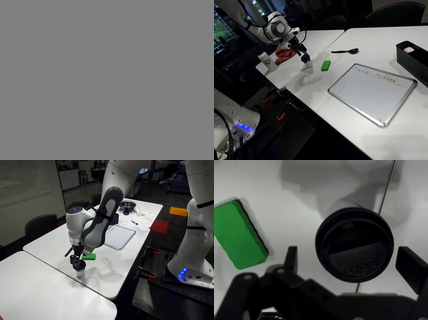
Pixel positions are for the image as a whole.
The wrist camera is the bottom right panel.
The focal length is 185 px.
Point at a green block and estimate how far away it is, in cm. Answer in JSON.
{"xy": [236, 235], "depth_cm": 27.3}
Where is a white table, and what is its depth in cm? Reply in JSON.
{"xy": [289, 224], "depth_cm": 28.5}
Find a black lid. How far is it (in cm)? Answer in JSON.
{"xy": [354, 259], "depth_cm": 17.9}
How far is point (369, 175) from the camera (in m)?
0.252
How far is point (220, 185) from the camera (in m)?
0.263
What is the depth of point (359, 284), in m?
0.330
